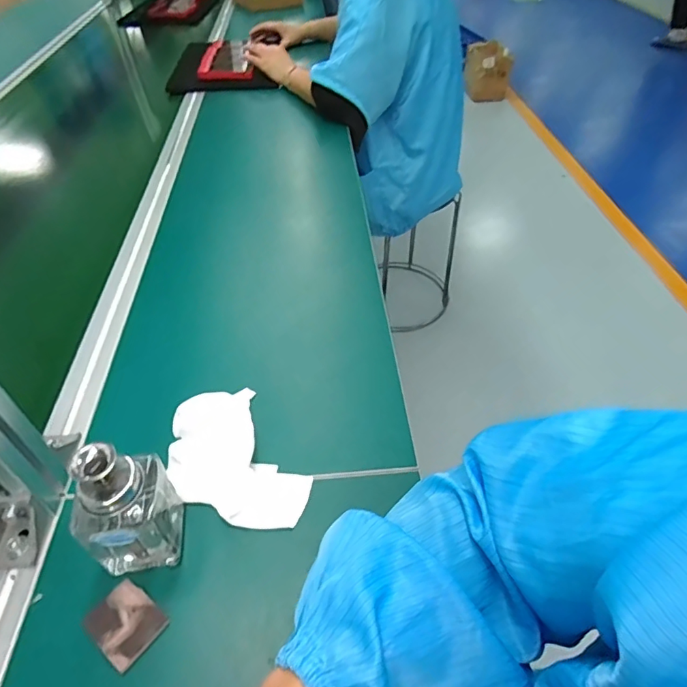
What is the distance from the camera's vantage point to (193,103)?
0.978 meters

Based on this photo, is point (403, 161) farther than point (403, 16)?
Yes

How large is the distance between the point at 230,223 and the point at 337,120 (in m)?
0.436

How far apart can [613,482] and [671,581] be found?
0.062 metres

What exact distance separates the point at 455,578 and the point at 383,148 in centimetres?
96.2

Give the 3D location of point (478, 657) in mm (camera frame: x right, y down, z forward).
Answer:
(82, 190, 295)

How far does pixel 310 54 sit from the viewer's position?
52.57 inches

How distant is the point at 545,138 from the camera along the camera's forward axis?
2.361m

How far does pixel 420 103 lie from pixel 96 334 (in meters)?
0.796

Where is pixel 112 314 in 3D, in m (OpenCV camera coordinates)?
(-0.265, -0.033, 0.562)

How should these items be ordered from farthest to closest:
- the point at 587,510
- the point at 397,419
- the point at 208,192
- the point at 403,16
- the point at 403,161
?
1. the point at 397,419
2. the point at 208,192
3. the point at 403,161
4. the point at 403,16
5. the point at 587,510

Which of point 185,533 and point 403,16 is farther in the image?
point 403,16

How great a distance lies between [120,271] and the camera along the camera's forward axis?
0.618 meters

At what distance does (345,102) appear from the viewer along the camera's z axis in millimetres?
896

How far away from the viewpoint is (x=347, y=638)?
28.3cm

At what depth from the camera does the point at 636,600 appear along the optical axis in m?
0.186

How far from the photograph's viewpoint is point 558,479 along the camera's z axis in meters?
0.284

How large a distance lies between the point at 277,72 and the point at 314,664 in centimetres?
106.3

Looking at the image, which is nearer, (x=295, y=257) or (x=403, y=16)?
(x=403, y=16)

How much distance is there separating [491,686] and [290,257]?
3.894ft

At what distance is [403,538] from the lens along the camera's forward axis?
319mm

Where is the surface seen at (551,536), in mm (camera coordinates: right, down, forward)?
(113, 104, 265)

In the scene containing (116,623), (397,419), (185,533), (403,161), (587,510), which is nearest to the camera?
(587,510)
